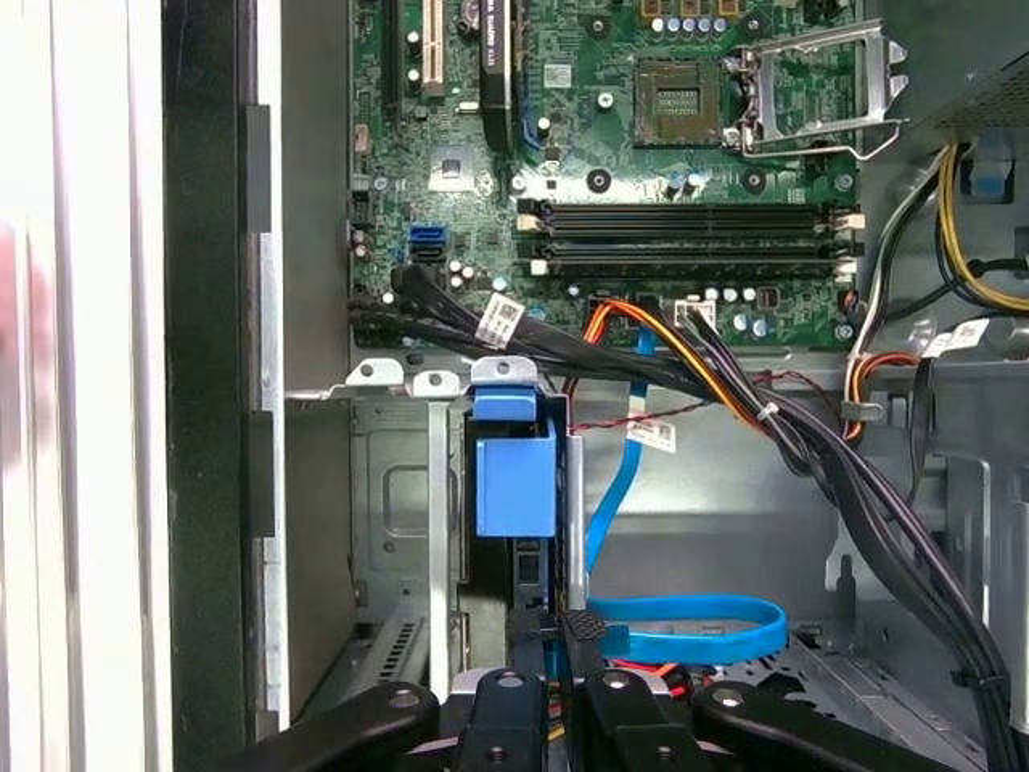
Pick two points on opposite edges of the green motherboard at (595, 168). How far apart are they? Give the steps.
Physical size ~ 24.4 cm
Opposite edges: (354, 163), (856, 175)
Apparent size = sqrt((856 - 354)**2 + (175 - 163)**2) = 502 px
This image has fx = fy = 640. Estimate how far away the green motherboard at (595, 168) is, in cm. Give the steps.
Depth = focal length * physical size / apparent size = 640 * 24.4 / 502 = 31.1 cm
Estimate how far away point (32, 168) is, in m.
0.332
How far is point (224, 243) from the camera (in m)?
0.154
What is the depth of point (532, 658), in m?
0.138
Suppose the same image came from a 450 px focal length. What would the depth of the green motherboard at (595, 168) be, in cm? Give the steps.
Depth = focal length * physical size / apparent size = 450 * 24.4 / 502 = 21.9 cm
